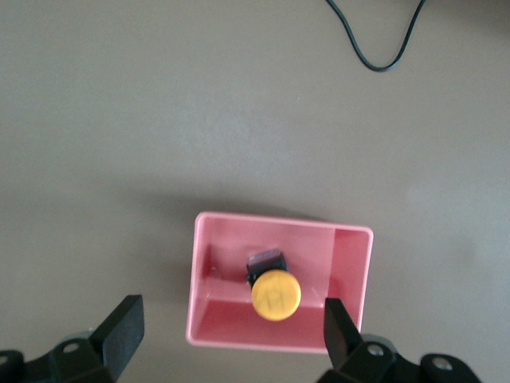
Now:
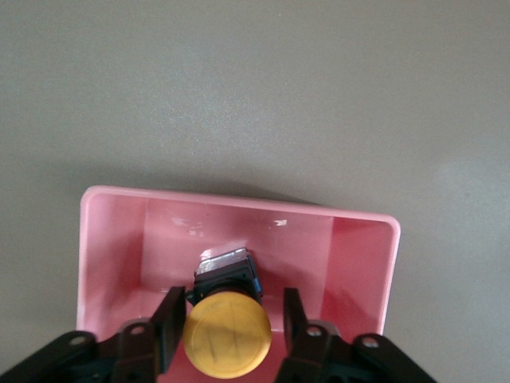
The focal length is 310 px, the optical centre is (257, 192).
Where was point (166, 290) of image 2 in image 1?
[225, 276]
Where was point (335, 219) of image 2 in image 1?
[336, 229]
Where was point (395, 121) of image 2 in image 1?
[375, 164]
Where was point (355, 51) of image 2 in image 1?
[348, 120]
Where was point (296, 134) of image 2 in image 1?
[310, 174]
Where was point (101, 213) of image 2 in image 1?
[202, 228]
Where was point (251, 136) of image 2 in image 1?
[281, 175]
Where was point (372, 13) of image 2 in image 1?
[358, 96]
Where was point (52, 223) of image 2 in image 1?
[153, 233]
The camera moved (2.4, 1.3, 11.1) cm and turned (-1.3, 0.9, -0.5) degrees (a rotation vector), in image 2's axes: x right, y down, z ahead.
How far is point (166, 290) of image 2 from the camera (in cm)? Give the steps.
In image 1: (225, 276)
Lens distortion: small
Corrected for the turn = (225, 276) rotated by (1.3, -0.9, 0.5) degrees = (220, 268)
Disparity in x = 220 - 166 = 54 px
Pixels from centre = 220 - 257 = -37 px
Depth = (focal length * move right - pixels from centre * move ahead) / disparity = (310 * 2.4 - (-37) * 11.1) / 54 = (744 - (-410.7)) / 54 = 1154.7 / 54 = 21.4 cm
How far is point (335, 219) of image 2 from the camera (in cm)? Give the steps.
In image 1: (336, 229)
Lens distortion: small
Corrected for the turn = (336, 229) rotated by (1.3, -0.9, 0.5) degrees = (330, 222)
Disparity in x = 330 - 335 = -5 px, too small to triangulate
Depth by eye ~ 20.8 cm
